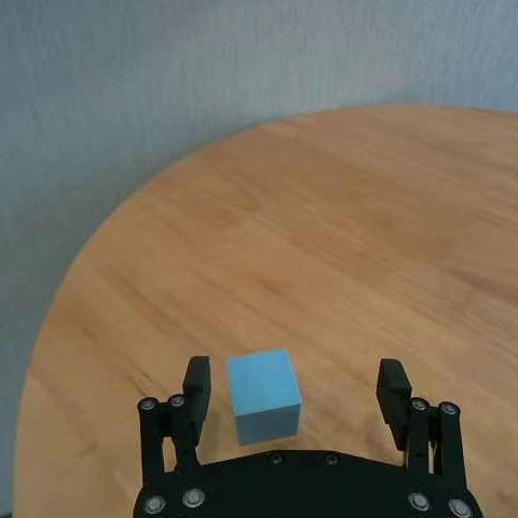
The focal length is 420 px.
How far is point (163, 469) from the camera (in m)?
0.12
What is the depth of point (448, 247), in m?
0.31
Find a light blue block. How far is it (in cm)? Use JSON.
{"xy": [264, 391], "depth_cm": 18.9}
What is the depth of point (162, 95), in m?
0.41
